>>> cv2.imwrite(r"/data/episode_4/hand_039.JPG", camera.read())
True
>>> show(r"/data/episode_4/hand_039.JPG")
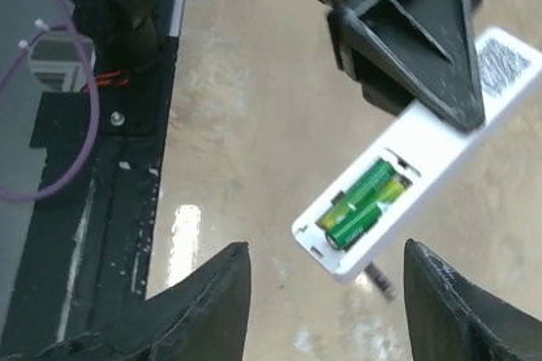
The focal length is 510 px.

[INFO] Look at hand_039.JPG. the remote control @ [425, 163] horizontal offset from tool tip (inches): right: 1.8
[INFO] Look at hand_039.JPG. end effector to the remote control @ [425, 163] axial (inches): 3.1
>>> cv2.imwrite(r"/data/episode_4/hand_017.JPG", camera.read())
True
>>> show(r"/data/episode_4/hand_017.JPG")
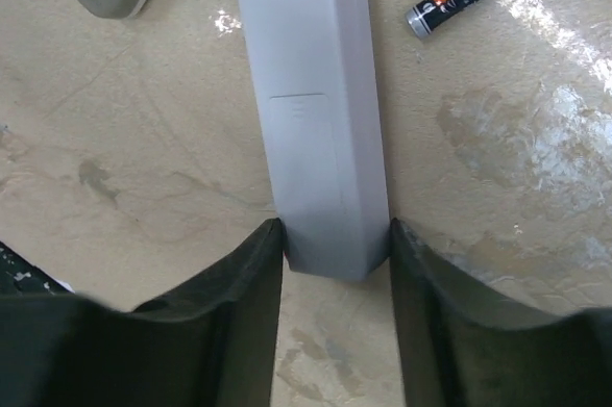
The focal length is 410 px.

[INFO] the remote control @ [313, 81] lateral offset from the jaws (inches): left: 0.3
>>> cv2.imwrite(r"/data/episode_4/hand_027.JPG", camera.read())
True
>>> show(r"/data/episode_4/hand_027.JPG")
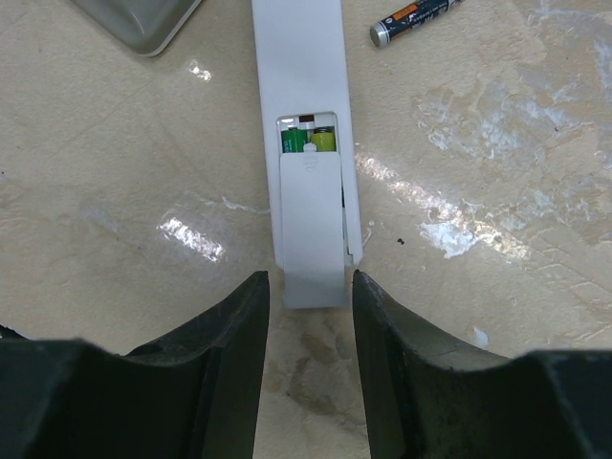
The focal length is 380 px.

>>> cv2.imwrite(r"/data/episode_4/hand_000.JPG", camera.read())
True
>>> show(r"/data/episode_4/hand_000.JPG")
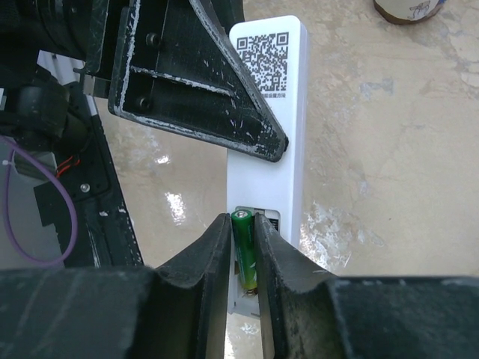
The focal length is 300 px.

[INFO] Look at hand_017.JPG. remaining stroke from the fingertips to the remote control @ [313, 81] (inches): 0.6
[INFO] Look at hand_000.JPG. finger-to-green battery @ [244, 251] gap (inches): 0.6
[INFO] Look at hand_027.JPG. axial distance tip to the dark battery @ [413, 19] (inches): 3.4
